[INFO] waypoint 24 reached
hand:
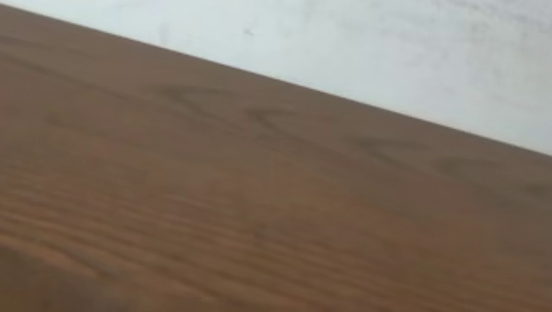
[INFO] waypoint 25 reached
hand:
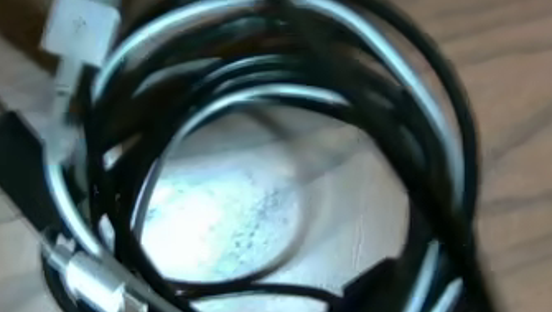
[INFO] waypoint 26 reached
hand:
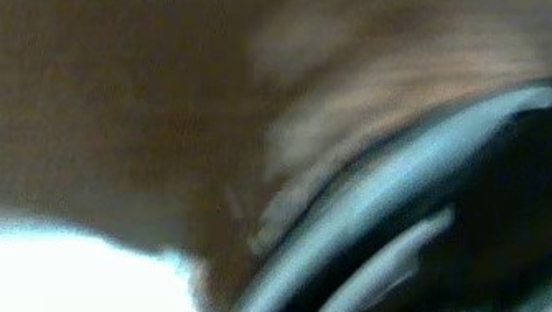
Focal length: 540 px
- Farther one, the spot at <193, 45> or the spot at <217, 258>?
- the spot at <217, 258>
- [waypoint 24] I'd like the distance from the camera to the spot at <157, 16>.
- 57.3 centimetres
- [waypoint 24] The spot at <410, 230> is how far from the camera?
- 44.0 centimetres
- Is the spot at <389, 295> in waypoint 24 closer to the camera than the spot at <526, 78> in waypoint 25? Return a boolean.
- false
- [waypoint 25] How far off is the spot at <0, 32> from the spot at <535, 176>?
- 20.7 centimetres
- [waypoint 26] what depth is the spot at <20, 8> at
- 8.0 centimetres
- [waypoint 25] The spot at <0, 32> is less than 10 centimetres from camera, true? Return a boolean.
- false
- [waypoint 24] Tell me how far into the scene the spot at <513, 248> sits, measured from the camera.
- 46.5 centimetres
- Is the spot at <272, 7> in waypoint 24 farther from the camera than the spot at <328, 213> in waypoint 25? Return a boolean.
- true
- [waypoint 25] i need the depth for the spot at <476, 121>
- 20.9 centimetres
